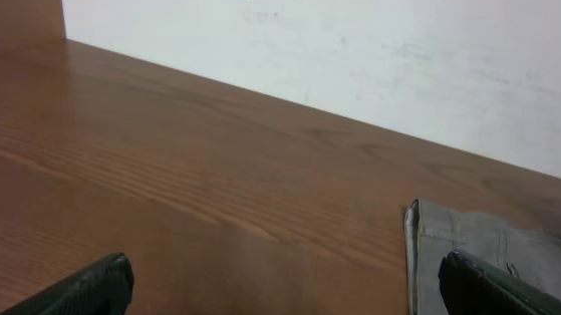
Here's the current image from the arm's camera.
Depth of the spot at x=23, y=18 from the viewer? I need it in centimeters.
54.4

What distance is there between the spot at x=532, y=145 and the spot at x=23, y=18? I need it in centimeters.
89.8

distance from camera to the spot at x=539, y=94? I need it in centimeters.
51.8

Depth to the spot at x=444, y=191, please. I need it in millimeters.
463

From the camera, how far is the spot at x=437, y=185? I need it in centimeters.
47.2

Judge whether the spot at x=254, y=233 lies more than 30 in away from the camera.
No

